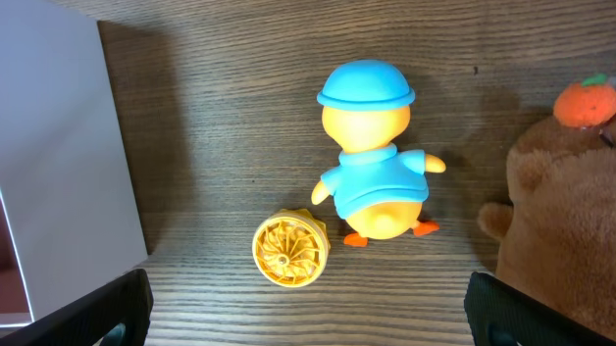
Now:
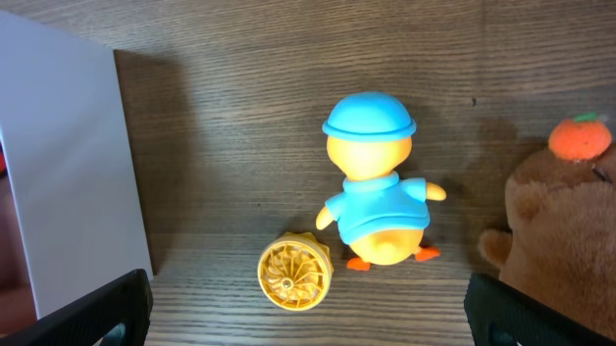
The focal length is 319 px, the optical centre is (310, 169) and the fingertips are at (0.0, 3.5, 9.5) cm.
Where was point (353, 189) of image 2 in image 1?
[349, 161]
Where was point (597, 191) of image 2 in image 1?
[604, 158]
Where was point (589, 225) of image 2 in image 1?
[594, 193]
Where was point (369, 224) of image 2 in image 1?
[365, 197]
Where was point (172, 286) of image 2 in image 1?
[167, 266]
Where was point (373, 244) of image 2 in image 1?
[370, 218]
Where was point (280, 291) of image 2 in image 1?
[275, 268]
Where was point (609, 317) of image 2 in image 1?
[613, 286]
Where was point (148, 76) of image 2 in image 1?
[135, 49]
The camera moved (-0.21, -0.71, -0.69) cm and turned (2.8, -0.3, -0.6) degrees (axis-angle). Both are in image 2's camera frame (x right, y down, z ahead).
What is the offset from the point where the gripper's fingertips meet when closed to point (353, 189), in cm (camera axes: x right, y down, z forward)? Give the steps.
In image 1: (349, 161)
Lens distortion: small
Corrected for the turn = (349, 161) rotated by (-2.8, 0.3, 0.6) degrees = (351, 177)
Parallax in y = 177 - 189 = -12 px
Pixels from centre = 177 - 169 = 8 px
Depth = (focal length × move down - pixels from centre × move ahead) / parallax = (319 × (-0.71) - 8 × (-0.69)) / (-12) = (-226.49 - (-5.52)) / (-12) = -220.97 / (-12) = 18.4 cm
Right of the camera = (x - centre x) × depth / focal length = (353 - 310) × 18.4 / 319 = 2.5 cm
Down from the camera = (y - centre y) × depth / focal length = (189 - 169) × 18.4 / 319 = 1.2 cm
From the fingertips = (right, down, depth) - fingertips = (2.5, 1.2, 18.4) - (0.0, 3.5, 9.5) = (2.5, -2.3, 8.9) cm
Is that point where the fingertips would close? no
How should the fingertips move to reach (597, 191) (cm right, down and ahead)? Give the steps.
In image 1: (604, 158)
Lens distortion: small, but the parallax is too slight for a reliable depth
Depth ≈ 14.2 cm
Right of the camera = (x - centre x) × depth / focal length = (597 - 310) × 14.2 / 319 = 12.8 cm
Down from the camera = (y - centre y) × depth / focal length = (191 - 169) × 14.2 / 319 = 1.0 cm
From the fingertips = (right, down, depth) - fingertips = (12.8, 1.0, 14.2) - (0.0, 3.5, 9.5) = (12.8, -2.5, 4.7) cm
Is that point where the fingertips would close? no
